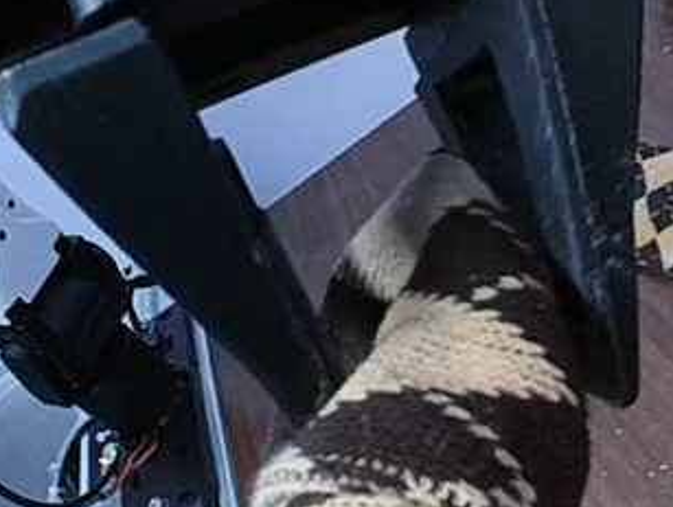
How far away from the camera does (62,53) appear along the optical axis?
2.83 inches

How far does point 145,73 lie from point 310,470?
4.4cm

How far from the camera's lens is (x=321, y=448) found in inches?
3.02

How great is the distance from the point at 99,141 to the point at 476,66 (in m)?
0.066

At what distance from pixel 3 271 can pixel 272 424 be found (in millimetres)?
176

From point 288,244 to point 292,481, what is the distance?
480 millimetres

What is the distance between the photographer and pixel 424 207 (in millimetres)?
119

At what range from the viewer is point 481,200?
0.120 m

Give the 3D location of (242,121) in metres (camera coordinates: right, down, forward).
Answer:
(-0.079, -0.110, 0.614)

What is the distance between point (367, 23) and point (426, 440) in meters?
0.077

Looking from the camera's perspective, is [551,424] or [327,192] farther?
[327,192]

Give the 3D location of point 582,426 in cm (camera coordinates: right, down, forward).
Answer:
(3.0, 2.2, 8.8)

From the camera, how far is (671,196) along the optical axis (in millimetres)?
351

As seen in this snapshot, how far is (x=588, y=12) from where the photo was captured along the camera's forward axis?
85 millimetres

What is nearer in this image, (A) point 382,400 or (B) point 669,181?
(A) point 382,400

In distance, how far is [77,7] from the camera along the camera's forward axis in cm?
7.2

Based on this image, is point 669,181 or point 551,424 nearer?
point 551,424

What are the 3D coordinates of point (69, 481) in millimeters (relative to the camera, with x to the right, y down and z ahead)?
(-194, 168, 504)

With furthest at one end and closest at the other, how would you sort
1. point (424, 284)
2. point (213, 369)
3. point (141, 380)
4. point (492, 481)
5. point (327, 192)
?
point (327, 192), point (213, 369), point (141, 380), point (424, 284), point (492, 481)

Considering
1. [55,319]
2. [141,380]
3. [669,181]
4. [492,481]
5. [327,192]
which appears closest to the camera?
[492,481]

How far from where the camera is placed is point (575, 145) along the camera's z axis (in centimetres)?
9.1

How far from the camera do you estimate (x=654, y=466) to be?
280 mm
